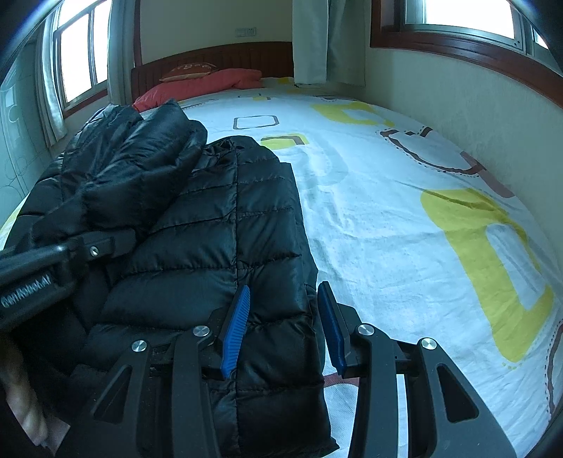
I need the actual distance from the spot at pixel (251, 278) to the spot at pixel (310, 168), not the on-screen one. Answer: 0.195m or so.
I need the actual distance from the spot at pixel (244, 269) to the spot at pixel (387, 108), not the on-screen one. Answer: 0.783m or so.
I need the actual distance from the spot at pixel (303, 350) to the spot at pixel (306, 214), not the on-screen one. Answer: 0.136m or so.
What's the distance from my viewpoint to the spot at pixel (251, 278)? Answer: Its depth is about 0.137m.
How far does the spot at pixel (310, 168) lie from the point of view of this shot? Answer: I'd say 0.282m.
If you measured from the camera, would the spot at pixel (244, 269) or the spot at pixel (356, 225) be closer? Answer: The closer one is the spot at pixel (244, 269).
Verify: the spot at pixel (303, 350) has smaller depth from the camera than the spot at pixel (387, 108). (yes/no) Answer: yes
